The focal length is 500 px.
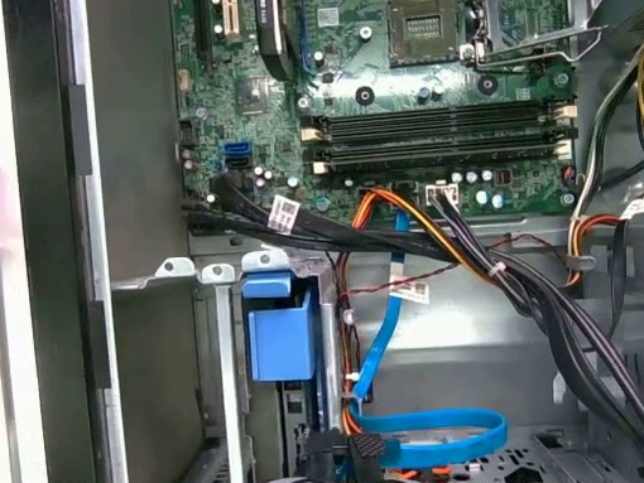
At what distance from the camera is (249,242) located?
0.336 metres

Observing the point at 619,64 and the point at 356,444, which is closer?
the point at 356,444

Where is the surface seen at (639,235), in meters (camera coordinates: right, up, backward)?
(0.150, 0.003, -0.239)

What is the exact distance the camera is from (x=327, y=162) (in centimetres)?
30.6

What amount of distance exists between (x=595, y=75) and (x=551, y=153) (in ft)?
0.219

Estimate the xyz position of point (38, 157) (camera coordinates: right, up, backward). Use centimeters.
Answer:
(-9.8, 2.9, -17.1)

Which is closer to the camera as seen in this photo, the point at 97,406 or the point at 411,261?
the point at 97,406

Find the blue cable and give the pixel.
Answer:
[445,450]

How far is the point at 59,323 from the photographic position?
171 mm

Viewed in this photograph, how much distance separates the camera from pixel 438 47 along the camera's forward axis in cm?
31.5

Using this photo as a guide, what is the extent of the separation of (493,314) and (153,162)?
0.233 meters

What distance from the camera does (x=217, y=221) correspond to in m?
0.279

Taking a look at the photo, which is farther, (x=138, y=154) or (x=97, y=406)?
(x=138, y=154)

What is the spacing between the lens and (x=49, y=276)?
171 millimetres

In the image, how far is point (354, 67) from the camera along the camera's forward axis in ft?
1.052

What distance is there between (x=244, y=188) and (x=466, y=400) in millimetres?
203

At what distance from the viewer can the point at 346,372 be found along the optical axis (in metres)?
0.260

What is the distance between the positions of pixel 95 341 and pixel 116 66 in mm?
134
